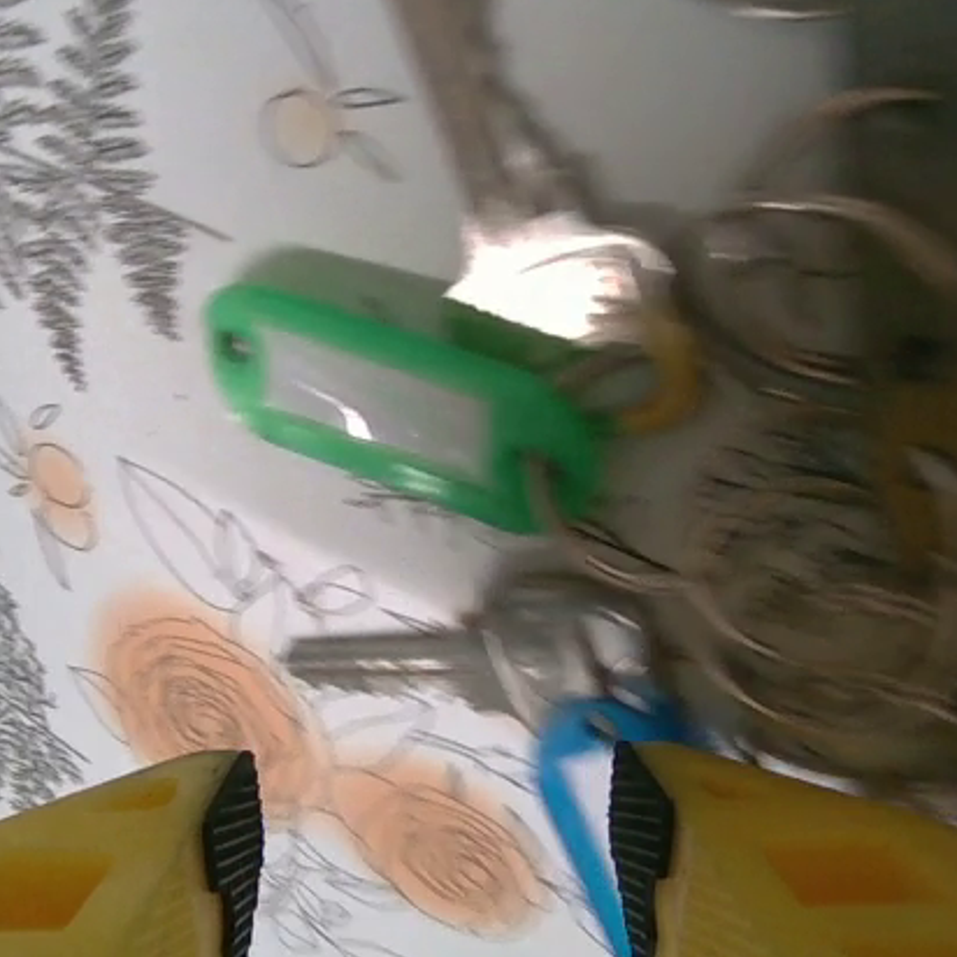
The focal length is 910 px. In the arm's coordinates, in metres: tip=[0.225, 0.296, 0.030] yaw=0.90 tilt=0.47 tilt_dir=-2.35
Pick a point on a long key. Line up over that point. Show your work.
Long key: at (477, 142)
Where the gripper would land: (508, 679)
Gap right in the picture: about -0.004 m
Gap up in the picture: about 0.062 m
Picture right, in the arm's axes = (cos(yaw), sin(yaw)) = (cos(0.90), sin(0.90)) = (0.622, 0.783)
Picture up, in the arm's axes = (-sin(yaw), cos(yaw)) = (-0.783, 0.622)
Move = gap right * picture right + gap up * picture up = -0.004 * (0.622, 0.783) + 0.062 * (-0.783, 0.622) = (-0.051, 0.035) m
New position = tip + move = (0.225, 0.296) + (-0.051, 0.035) = (0.174, 0.331) m
Distance to move = sqrt((-0.051)^2 + 0.035^2) = 0.062 m
Already lined up (within 0.02 m)? 0.062 >= 0.02, so no
